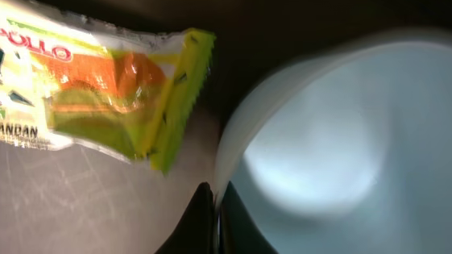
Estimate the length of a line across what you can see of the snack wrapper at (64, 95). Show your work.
Actual size ≈ 5.5 cm
Opposite edges: (52, 149), (83, 15)
Apparent size = √((83 - 52)² + (149 - 15)²) = 138 px
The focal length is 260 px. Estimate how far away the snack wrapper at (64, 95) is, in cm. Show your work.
Distance = focal length × actual size / apparent size = 260 × 5.5 / 138 = 10.4 cm
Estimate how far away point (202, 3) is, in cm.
11.0
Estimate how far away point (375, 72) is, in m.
0.126
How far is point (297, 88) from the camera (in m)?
0.122
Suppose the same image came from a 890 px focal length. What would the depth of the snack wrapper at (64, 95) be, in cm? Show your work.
Distance = focal length × actual size / apparent size = 890 × 5.5 / 138 = 35.5 cm
